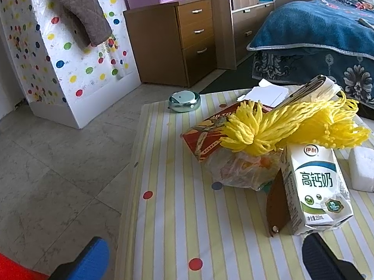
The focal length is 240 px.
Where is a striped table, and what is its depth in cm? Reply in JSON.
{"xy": [206, 260], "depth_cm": 24.5}
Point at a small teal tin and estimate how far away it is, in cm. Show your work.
Pixel: (184, 102)
Edges: (168, 101), (200, 101)
Apparent size = 200 - 168 = 32 px
Physical size ≈ 6.4 cm
Depth = focal length * physical size / apparent size = 240 * 6.4 / 32 = 48.0 cm
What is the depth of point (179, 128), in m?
0.432
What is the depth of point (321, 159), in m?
0.260
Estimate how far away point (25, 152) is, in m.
1.271
